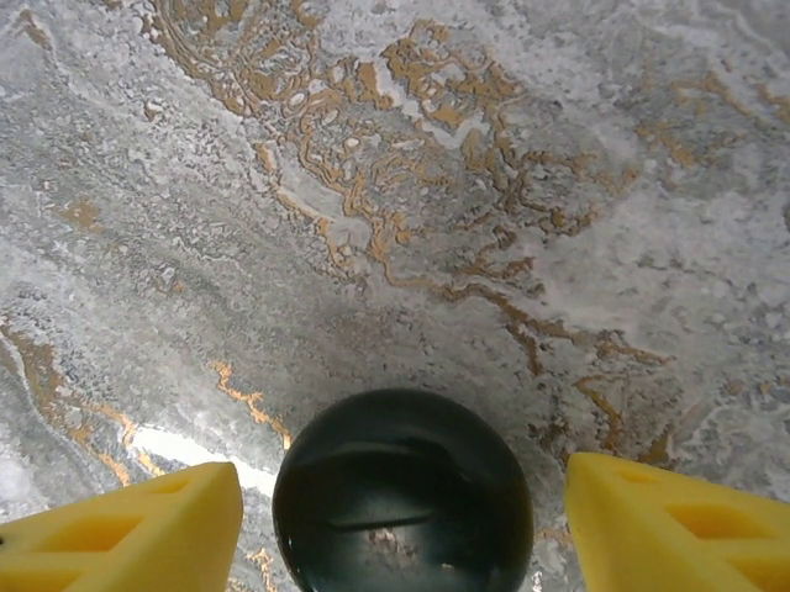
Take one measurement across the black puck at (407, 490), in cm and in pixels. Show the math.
Real size ~ 4.6 cm
Edges: (274, 490), (527, 490)
Size in pixels = 527 - 274 = 253 px
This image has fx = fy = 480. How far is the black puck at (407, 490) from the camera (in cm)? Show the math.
Distance = focal length * real size / size in pixels = 480 * 4.6 / 253 = 8.7 cm
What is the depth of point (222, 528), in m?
0.086
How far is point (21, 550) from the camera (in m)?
0.062
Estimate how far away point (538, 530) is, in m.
0.099
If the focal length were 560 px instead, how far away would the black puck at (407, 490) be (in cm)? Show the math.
Distance = focal length * real size / size in pixels = 560 * 4.6 / 253 = 10.2 cm
